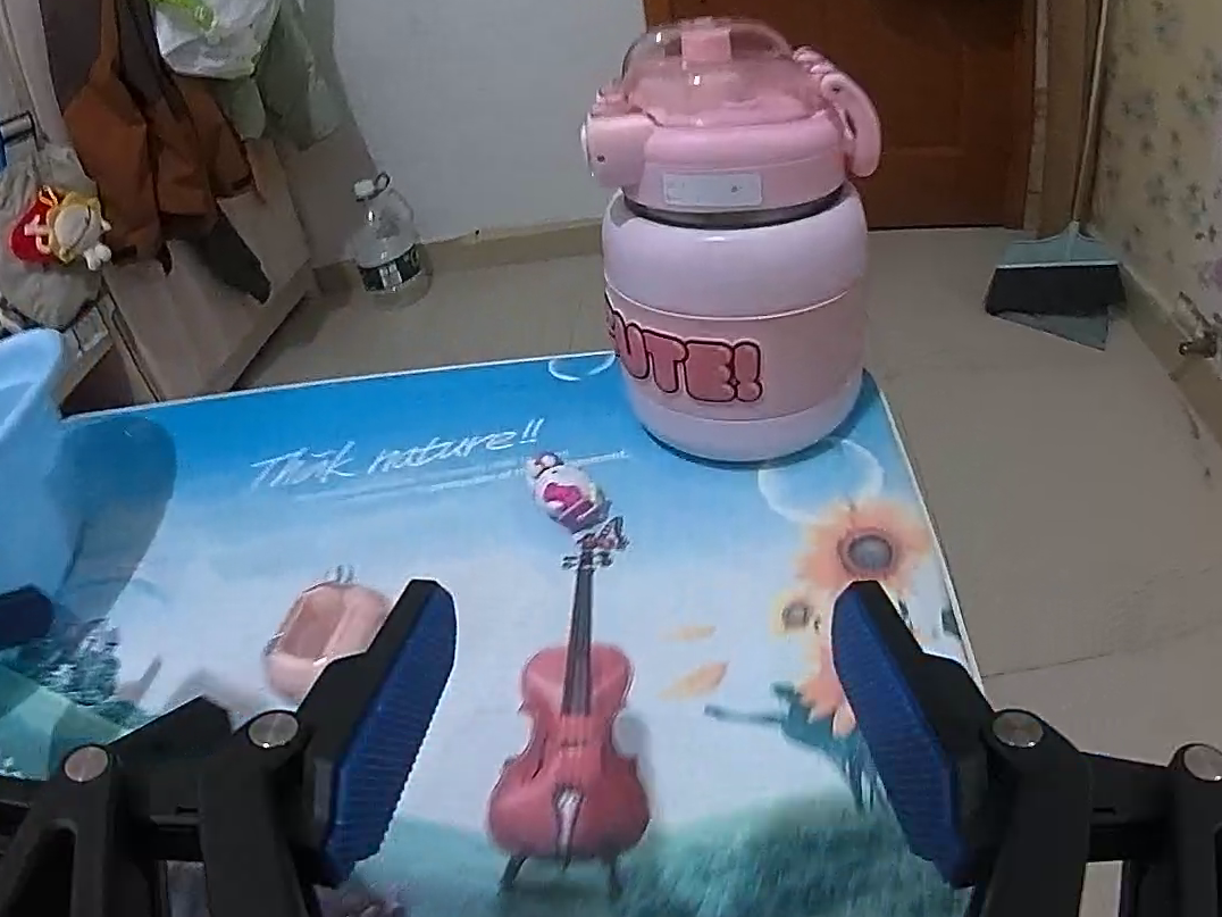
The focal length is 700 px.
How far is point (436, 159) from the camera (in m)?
1.539
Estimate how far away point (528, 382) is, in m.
0.338
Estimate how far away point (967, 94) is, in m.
1.345
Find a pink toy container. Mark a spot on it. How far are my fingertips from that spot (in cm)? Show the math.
Where the fingertips would meet: pixel (647, 597), depth ≈ 12.9 cm
Pink toy container: pixel (726, 141), depth ≈ 20.1 cm
Forward = object depth − fingertip depth = 20.1 − 12.9 = 7.2 cm
Right of the fingertips ≈ 2.5 cm
Down from the fingertips ≈ -11.7 cm
Total distance = √(forward² + right² + down²) = √(7.2² + 2.5² + (-11.7)²) = 14.0 cm
